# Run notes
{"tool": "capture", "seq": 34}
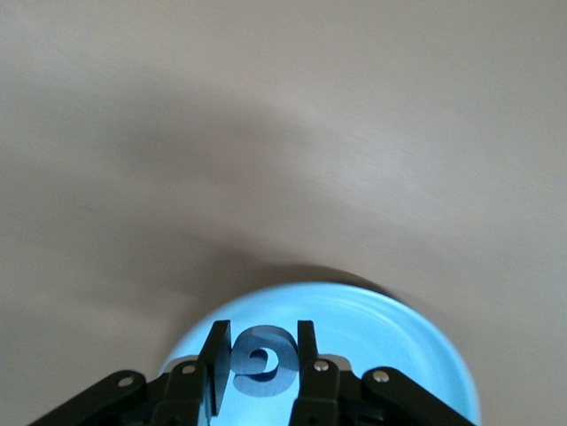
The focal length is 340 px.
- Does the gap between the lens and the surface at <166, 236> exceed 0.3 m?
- Nope
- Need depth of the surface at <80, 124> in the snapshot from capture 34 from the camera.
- ~0.199 m
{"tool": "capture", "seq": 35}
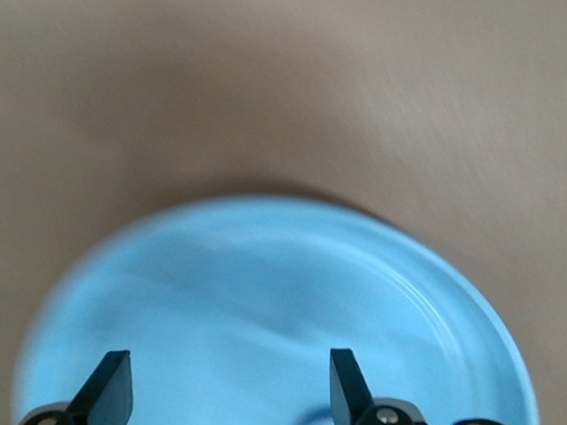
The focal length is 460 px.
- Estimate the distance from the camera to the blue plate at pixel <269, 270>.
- ~0.179 m
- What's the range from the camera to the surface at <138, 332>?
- ~0.184 m
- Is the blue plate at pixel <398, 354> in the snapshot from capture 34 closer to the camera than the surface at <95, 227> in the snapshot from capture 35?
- Nope
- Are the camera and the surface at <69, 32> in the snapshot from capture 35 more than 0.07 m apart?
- Yep
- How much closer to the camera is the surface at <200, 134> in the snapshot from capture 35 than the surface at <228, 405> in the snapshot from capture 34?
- 0.049 m
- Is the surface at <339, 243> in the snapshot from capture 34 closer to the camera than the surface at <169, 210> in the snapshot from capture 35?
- Nope
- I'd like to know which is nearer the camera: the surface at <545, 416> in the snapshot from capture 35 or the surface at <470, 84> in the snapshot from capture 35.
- The surface at <470, 84> in the snapshot from capture 35
